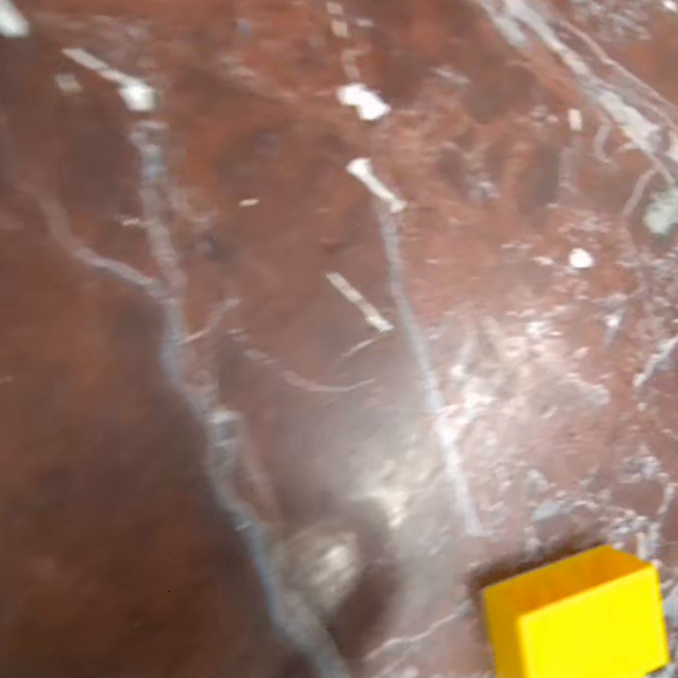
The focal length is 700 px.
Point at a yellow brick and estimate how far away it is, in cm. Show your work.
Position in the image: (575, 642)
Endpoints: (494, 667), (663, 604)
Size in pixels = sqrt((663 - 494)**2 + (667 - 604)**2) = 180 px
True size ~ 3.5 cm
Distance from the camera = focal length * true size / size in pixels = 700 * 3.5 / 180 = 13.6 cm
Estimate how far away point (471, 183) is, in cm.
14.0
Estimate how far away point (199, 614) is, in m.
0.123
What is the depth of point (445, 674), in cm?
14.0
